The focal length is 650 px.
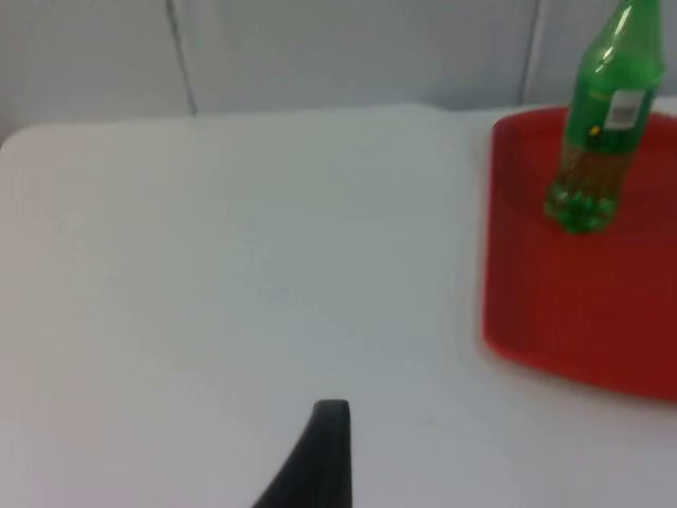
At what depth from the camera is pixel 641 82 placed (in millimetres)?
492

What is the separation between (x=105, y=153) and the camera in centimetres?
71.3

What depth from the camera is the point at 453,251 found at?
0.592 m

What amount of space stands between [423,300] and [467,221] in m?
0.114

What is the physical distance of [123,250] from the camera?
1.969 ft

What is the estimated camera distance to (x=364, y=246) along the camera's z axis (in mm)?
600

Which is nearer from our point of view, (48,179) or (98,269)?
(98,269)

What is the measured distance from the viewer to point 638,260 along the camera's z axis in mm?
579

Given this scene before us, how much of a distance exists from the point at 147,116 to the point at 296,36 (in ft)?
0.655

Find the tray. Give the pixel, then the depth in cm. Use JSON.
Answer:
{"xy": [571, 307], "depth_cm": 54.0}

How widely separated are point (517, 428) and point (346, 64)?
0.459 metres

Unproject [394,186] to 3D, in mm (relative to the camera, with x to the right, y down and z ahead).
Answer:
(53, -81, 664)

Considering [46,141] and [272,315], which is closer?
[272,315]

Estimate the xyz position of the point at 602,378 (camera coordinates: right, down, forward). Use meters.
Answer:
(0.185, 0.080, 0.465)

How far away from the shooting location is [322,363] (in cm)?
50.2

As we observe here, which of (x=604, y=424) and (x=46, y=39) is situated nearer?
(x=604, y=424)

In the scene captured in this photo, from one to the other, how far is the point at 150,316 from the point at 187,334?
0.039 m

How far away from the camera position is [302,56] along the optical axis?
0.727 meters
